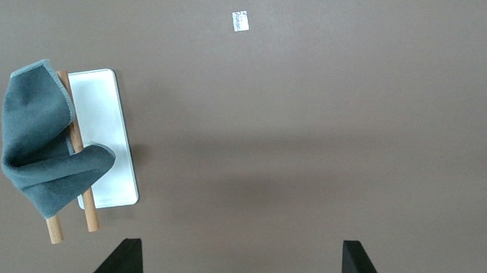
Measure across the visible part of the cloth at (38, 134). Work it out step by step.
Actual span ≈ 16.6 cm
Opposite edges: (7, 90), (80, 193)
Span in the image = √((80 − 7)² + (193 − 90)²) = 126 px
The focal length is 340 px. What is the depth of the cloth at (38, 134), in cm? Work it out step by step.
Depth = focal length × actual span ÷ span in the image = 340 × 16.6 ÷ 126 = 44.8 cm
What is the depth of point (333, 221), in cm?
59.9
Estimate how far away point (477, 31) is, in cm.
54.4
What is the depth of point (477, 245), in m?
0.600
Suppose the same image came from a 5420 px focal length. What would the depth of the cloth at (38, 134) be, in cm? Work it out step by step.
Depth = focal length × actual span ÷ span in the image = 5420 × 16.6 ÷ 126 = 714.1 cm
